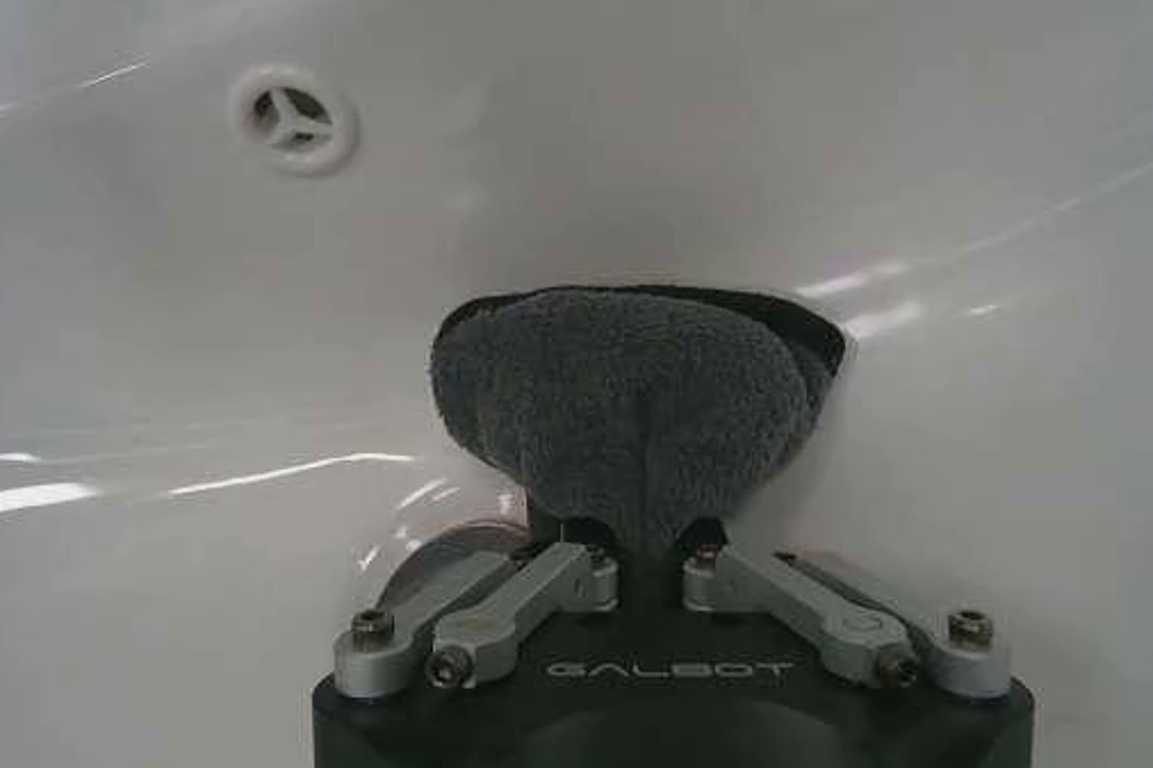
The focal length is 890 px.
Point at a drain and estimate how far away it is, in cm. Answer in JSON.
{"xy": [290, 112], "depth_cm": 20.2}
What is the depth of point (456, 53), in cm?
19.0
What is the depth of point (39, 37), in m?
0.211
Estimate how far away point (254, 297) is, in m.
0.244
